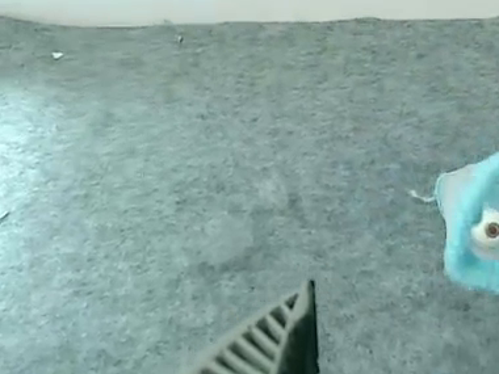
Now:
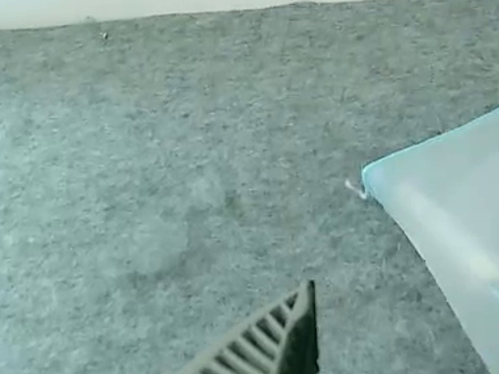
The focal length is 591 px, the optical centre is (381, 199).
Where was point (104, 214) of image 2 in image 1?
[175, 206]
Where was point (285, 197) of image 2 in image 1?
[344, 203]
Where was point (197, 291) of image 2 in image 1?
[260, 285]
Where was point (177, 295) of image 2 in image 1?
[242, 287]
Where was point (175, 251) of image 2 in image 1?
[240, 245]
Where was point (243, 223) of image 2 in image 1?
[304, 225]
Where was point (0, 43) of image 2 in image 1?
[84, 39]
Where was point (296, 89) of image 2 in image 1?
[357, 101]
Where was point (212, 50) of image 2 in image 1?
[280, 59]
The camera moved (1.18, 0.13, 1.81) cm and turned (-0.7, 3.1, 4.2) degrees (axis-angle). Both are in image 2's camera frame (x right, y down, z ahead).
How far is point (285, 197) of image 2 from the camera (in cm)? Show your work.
Match in image 1: (344, 203)
Lens distortion: small
With the camera's turn undone = (344, 203) rotated by (0.7, -3.1, -4.2) degrees = (312, 200)
Parallax in x = 312 - 285 = 27 px
Pixels from centre = 312 - 381 = -69 px
Depth = (focal length * move right - pixels from centre * move ahead) / parallax = (591 * 1.18 - (-69) * 1.81) / 27 = (697.38 - (-124.89)) / 27 = 822.27 / 27 = 30.5 cm
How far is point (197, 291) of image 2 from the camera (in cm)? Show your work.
Match in image 1: (260, 285)
Lens distortion: small
With the camera's turn undone = (260, 285) rotated by (0.7, -3.1, -4.2) degrees = (233, 289)
Parallax in x = 233 - 197 = 36 px
Pixels from centre = 233 - 381 = -148 px
Depth = (focal length * move right - pixels from centre * move ahead) / parallax = (591 * 1.18 - (-148) * 1.81) / 36 = (697.38 - (-267.88)) / 36 = 965.26 / 36 = 26.8 cm
